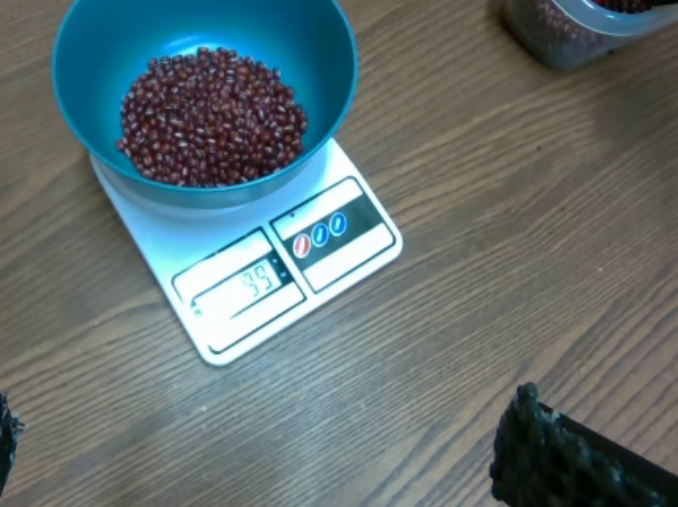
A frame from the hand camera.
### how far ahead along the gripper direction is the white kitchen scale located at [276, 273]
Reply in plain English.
Measured along the approach axis, the fingertips are short of the white kitchen scale located at [276, 273] by 8.4 inches.

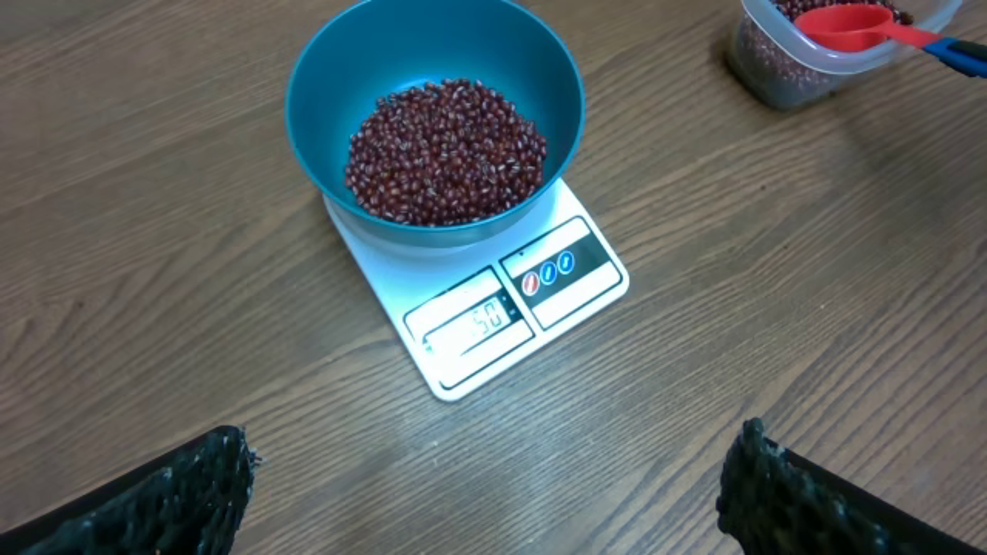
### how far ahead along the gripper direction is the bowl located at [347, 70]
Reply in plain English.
Measured along the approach axis, the fingertips are short of the bowl located at [347, 70] by 10.8 inches.

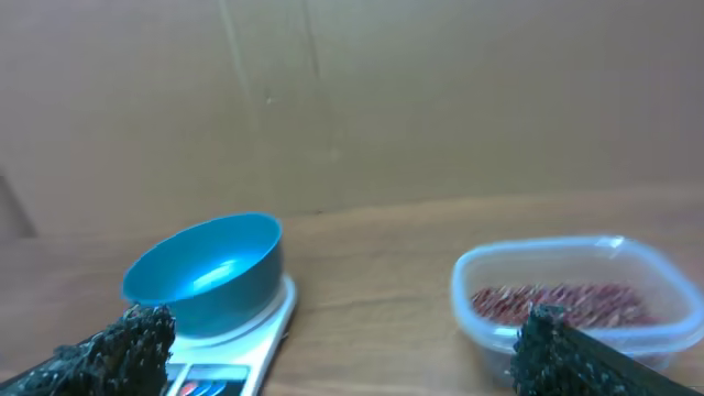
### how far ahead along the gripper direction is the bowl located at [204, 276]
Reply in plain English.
Measured along the approach axis, the fingertips are short of the bowl located at [204, 276] by 11.4 inches.

